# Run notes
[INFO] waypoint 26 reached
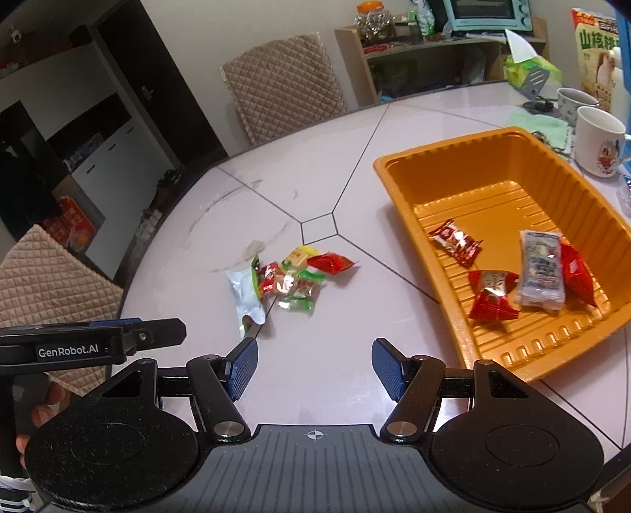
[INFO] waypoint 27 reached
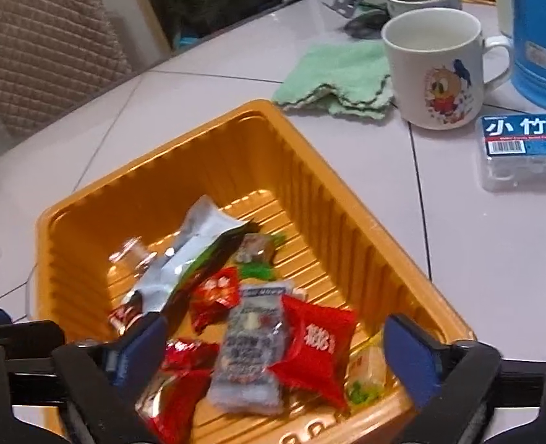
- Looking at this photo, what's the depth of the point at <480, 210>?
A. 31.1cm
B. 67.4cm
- A.
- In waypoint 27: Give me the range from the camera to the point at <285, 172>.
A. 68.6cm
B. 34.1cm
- B.
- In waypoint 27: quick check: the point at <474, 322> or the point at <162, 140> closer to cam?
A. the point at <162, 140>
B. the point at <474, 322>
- B.
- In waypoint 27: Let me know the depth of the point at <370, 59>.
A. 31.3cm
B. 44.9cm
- B.
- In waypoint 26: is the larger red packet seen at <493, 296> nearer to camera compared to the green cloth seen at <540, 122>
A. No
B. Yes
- B.
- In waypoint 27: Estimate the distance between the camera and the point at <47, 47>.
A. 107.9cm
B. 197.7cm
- A.
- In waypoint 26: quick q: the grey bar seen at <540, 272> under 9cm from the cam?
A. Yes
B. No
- B.
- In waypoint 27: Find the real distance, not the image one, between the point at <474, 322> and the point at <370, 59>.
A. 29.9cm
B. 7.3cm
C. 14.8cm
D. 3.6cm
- A.
